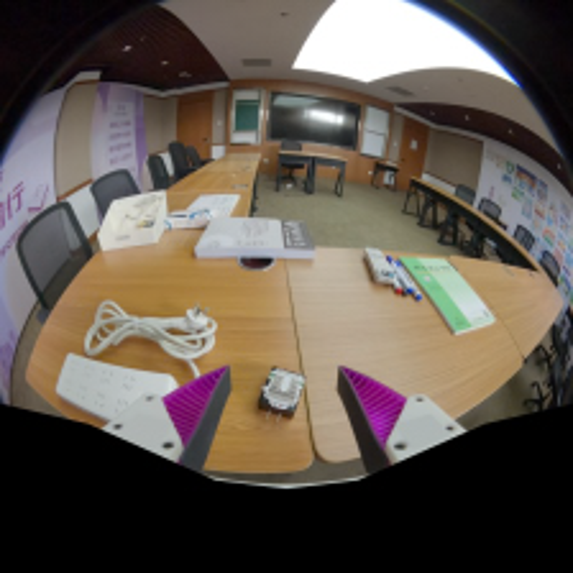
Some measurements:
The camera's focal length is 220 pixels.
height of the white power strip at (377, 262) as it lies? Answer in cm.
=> It stands 2.4 centimeters high.
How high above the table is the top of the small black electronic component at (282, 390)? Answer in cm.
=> It reaches 2.9 centimeters.
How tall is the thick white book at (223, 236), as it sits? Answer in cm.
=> I'd say 2.6 centimeters.
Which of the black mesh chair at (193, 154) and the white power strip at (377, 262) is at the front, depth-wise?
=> That would be the white power strip.
